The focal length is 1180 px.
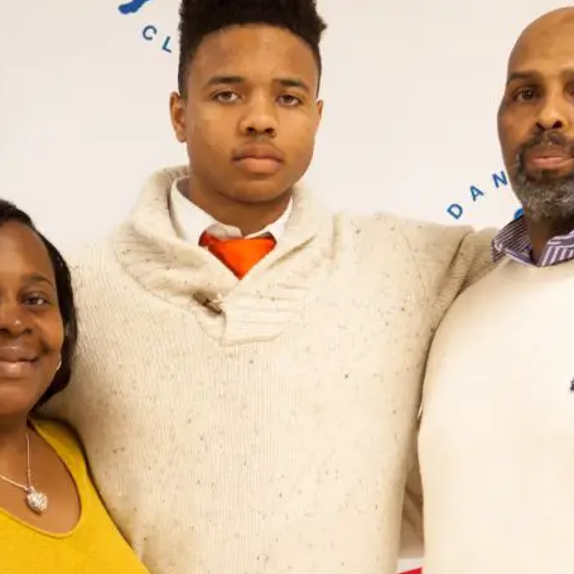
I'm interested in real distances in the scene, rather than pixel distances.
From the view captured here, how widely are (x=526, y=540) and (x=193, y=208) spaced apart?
59 cm

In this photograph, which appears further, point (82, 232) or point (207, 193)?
point (82, 232)

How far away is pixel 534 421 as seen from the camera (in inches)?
51.1

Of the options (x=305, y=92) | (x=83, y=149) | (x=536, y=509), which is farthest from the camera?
(x=83, y=149)

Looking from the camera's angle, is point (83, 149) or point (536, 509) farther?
point (83, 149)

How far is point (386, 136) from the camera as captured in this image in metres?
2.33

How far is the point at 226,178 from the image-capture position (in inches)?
58.1

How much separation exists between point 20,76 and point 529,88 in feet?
3.91

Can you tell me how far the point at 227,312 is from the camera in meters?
1.42

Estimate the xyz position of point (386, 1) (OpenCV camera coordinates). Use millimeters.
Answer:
(196, -561, 2342)

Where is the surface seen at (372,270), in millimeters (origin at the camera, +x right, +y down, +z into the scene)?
(110, -21, 1512)

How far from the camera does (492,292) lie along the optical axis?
1464 mm

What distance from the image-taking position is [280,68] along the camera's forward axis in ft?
4.88

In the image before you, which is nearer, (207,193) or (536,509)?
(536,509)

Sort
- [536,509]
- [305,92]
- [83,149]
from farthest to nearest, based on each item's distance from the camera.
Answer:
1. [83,149]
2. [305,92]
3. [536,509]

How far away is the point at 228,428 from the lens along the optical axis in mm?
1390

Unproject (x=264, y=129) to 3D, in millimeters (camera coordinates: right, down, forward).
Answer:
(-28, -193, 1452)

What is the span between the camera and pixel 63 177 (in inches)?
91.1

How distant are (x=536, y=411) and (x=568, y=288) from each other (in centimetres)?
15

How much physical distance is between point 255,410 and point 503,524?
315mm

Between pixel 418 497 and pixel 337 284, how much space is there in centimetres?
35

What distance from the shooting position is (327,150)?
233 centimetres

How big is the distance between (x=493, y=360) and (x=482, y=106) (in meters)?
1.07
